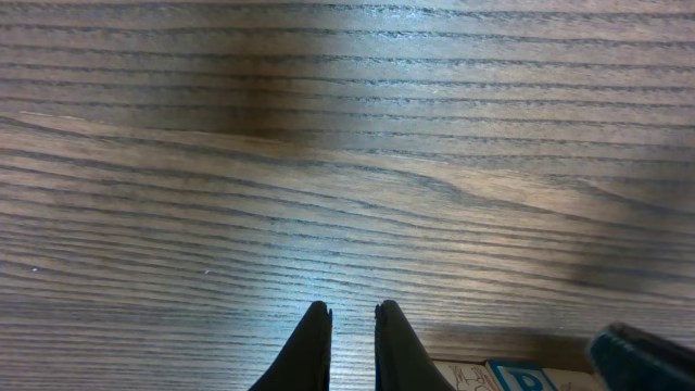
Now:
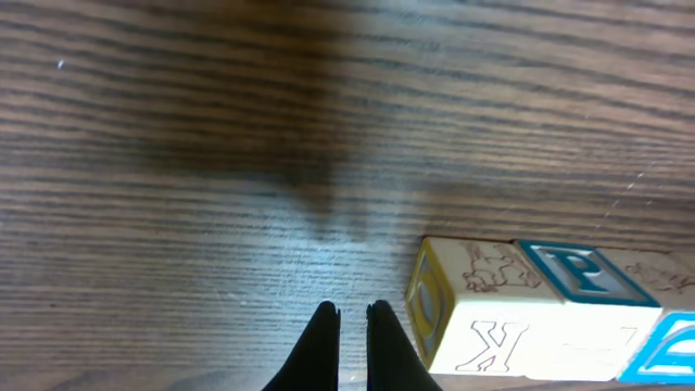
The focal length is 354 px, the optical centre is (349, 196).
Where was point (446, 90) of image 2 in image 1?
[436, 283]
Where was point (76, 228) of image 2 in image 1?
[188, 361]
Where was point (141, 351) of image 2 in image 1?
out of view
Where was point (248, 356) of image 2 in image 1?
out of view
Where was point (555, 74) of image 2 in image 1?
[501, 273]
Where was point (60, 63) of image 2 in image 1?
[205, 271]
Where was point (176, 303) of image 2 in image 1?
out of view
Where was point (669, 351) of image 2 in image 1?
out of view
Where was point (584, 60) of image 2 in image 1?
[518, 266]
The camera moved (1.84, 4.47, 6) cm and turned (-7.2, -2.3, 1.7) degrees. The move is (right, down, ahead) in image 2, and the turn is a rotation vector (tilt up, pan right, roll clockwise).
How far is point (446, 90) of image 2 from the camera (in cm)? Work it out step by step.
Same point in image 1: (436, 283)
Lens distortion: small
Without the rotation = (436, 283) rotated by (7.2, 2.3, -1.7) degrees = (451, 235)
Parallax in y = 235 - 90 = 145 px
Pixels from centre = 235 - 196 = 39 px
Depth = (focal length * move down - pixels from centre * move ahead) / parallax = (354 * 4.47 - 39 * 6) / 145 = (1582.38 - 234) / 145 = 1348.38 / 145 = 9.3 cm
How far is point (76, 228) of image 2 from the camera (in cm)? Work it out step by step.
Same point in image 1: (188, 361)
Lens distortion: small
Without the rotation = (188, 361) rotated by (7.2, 2.3, -1.7) degrees = (216, 312)
Parallax in x = 216 - 76 = 140 px
Pixels from centre = 216 - 349 = -133 px
Depth = (focal length * move right - pixels from centre * move ahead) / parallax = (354 * 1.84 - (-133) * 6) / 140 = (651.36 - (-798)) / 140 = 1449.36 / 140 = 10.4 cm
